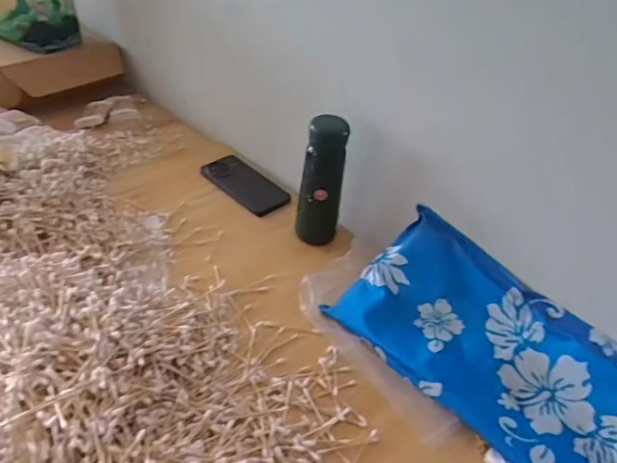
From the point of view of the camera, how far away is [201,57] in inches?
35.38

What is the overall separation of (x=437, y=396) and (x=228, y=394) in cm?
22.4

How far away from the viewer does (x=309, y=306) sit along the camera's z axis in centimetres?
64.3

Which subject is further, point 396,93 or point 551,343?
point 396,93

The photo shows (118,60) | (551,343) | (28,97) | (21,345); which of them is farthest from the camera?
(118,60)

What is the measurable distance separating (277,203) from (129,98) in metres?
0.423

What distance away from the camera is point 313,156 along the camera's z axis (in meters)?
0.678

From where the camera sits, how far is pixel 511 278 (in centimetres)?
60.6

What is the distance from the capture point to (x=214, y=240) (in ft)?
2.412

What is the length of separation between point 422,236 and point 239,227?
26.6 cm

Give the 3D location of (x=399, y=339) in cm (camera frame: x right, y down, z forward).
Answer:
(10.5, 12.5, 60.7)

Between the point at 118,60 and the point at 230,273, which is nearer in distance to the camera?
the point at 230,273

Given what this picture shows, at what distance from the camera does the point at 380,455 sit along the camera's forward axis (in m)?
0.528

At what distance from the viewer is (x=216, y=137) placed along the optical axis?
0.928m

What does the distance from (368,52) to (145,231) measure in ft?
1.270

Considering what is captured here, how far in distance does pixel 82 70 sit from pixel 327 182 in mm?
600

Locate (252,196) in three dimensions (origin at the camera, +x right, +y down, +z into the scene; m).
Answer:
(-0.087, -0.054, 0.811)

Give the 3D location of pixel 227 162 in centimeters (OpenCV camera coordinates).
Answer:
(-13.6, -11.5, 86.5)

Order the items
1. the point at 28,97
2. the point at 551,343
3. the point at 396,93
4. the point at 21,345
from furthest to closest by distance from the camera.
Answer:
the point at 28,97
the point at 396,93
the point at 551,343
the point at 21,345

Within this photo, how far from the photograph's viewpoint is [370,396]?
571mm

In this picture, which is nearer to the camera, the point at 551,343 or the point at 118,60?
the point at 551,343

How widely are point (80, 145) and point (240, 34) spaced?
12.06 inches

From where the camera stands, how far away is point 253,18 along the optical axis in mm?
756
